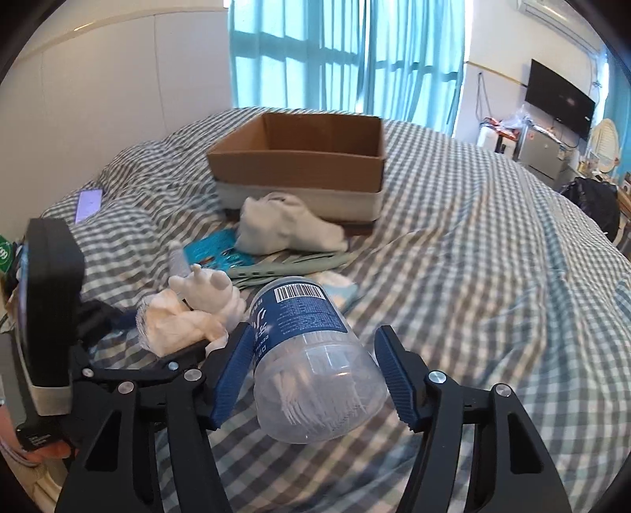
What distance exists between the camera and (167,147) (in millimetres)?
535

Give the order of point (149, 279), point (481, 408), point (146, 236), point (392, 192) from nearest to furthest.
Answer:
point (481, 408) < point (149, 279) < point (146, 236) < point (392, 192)

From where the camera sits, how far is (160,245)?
0.965 ft

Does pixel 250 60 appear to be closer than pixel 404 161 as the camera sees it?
No

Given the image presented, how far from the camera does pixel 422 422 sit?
0.194 ft

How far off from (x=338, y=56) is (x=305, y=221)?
1834 mm

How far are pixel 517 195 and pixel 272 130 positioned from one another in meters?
0.50

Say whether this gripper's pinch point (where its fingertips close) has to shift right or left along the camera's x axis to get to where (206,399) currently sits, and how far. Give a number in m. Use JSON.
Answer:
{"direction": "left", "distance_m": 0.036}

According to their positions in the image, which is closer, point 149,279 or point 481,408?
point 481,408

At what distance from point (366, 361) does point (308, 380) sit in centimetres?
2.8

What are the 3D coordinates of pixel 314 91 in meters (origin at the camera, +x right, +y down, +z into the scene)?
(-0.005, -1.108, 1.272)

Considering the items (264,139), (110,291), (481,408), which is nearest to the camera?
(481,408)

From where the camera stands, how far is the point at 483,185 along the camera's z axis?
1.202 ft

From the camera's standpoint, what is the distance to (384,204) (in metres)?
0.35

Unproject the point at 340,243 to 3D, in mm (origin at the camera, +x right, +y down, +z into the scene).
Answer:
(30, -26, 292)

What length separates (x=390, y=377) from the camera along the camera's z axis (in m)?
0.09

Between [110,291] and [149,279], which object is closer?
[110,291]

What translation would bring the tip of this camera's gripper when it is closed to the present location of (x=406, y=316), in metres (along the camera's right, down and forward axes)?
(0.077, 0.008, 0.068)

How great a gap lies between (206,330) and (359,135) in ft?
1.24

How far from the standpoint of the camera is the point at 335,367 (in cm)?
9.3

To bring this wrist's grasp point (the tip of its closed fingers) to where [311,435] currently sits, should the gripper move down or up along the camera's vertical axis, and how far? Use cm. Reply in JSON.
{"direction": "down", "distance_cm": 4.2}

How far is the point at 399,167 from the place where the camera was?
0.42 meters

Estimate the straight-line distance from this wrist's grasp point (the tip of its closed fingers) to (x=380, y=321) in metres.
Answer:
0.09

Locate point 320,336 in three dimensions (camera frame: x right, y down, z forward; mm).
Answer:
(2, 31, 105)

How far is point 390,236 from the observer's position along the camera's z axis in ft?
0.98

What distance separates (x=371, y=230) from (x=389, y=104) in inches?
88.57

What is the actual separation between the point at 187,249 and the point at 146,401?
0.833 ft
